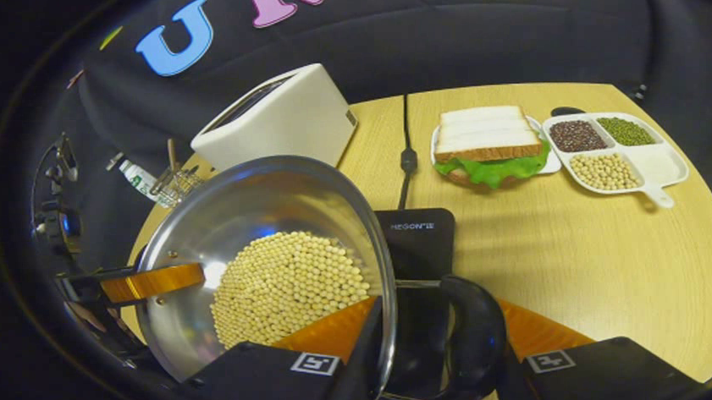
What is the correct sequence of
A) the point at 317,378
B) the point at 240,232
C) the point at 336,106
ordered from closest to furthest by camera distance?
the point at 317,378 < the point at 240,232 < the point at 336,106

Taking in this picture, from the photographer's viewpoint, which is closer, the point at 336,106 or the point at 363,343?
the point at 363,343

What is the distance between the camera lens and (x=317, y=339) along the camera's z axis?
9.4cm

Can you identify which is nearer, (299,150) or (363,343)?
(363,343)

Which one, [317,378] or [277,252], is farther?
[277,252]

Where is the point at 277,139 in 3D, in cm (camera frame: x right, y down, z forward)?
(-8.4, -6.9, 24.4)

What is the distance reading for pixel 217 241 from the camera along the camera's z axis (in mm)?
242

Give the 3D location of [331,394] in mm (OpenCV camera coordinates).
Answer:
(-14, 63, 52)

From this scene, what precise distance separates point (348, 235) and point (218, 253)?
0.531ft

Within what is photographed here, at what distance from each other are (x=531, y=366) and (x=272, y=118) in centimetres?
27.7

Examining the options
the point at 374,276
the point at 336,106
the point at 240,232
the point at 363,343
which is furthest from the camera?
the point at 336,106

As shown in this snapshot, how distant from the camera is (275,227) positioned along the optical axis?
0.24m

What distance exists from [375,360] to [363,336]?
0.043 ft

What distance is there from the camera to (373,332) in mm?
96

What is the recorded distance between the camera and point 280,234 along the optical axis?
0.777ft

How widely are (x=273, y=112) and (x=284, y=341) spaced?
22.7 cm

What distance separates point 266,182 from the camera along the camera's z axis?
0.712 ft

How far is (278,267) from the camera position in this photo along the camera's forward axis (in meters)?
0.21

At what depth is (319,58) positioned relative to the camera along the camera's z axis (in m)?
0.46

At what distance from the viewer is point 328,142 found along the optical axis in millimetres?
327

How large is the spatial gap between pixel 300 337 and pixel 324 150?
0.27 m

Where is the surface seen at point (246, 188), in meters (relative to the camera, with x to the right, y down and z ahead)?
(-0.107, -0.014, 0.226)
